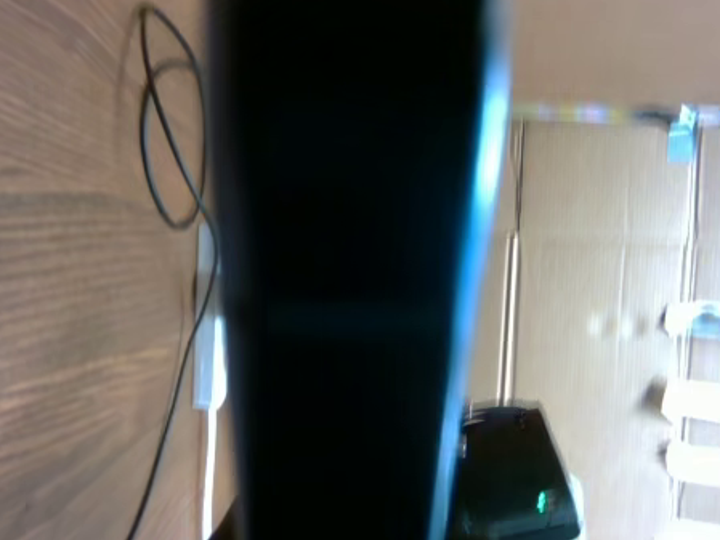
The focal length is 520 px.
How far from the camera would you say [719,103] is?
2.838 feet

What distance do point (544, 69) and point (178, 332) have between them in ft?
2.04

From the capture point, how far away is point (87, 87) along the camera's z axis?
330 mm

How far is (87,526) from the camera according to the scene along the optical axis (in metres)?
0.35

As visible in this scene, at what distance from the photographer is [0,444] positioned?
26.4 cm

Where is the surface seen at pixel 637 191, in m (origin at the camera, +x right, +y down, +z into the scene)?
(0.487, -0.138, 0.935)

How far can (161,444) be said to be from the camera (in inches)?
18.80

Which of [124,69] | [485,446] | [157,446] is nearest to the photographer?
[485,446]

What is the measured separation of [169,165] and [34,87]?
7.40 inches

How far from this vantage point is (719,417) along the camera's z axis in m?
0.93

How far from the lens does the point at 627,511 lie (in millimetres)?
950

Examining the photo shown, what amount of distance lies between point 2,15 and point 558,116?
881mm

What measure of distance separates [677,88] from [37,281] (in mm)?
893

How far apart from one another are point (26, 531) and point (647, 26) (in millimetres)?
769

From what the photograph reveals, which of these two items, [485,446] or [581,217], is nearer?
[485,446]

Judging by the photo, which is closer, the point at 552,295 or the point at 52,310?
the point at 52,310

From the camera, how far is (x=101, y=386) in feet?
1.21

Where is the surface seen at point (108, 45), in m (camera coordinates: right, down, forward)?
(-0.176, -0.157, 0.355)

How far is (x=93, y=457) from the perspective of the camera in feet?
1.18

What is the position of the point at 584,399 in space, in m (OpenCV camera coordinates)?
(0.401, 0.233, 0.947)

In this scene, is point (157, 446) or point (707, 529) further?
point (707, 529)

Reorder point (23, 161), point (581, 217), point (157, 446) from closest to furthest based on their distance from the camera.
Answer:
point (23, 161) → point (157, 446) → point (581, 217)

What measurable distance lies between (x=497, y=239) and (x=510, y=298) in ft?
0.36
